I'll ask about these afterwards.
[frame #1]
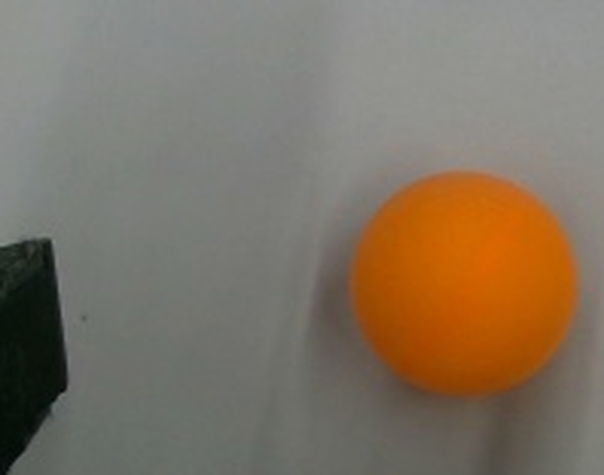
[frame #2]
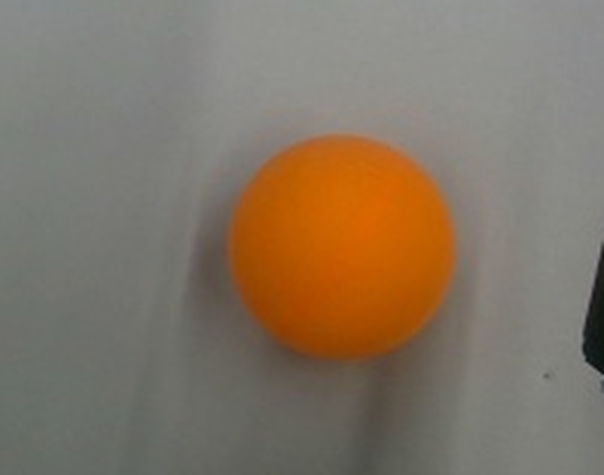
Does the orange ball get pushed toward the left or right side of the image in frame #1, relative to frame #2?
right
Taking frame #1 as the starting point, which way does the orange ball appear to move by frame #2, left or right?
left
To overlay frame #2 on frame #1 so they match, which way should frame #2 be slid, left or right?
right
